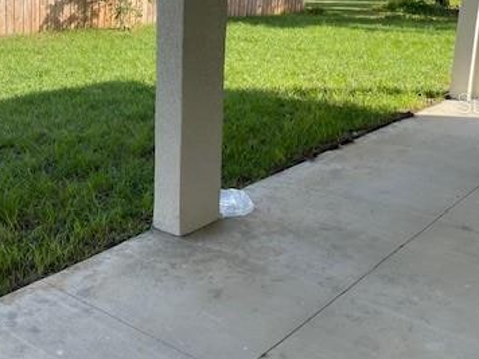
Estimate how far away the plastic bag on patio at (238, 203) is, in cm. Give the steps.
Edges: (218, 203), (254, 203)
Physical span ≈ 22.9 cm
Span in pixels = 254 - 218 = 36 px
Focal length ≈ 630 px
Depth = focal length * physical span / span in pixels = 630 * 22.9 / 36 = 400.8 cm
